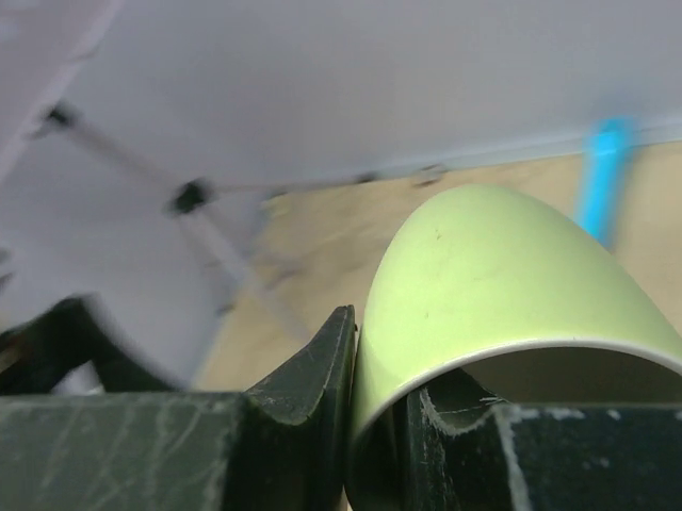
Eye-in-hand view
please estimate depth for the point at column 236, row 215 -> 96.8cm
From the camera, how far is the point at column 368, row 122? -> 73.2cm
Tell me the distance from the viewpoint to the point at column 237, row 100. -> 79.7cm
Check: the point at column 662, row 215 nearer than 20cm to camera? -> No
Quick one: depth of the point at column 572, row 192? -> 54.0cm
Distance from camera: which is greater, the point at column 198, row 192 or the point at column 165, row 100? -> The point at column 165, row 100
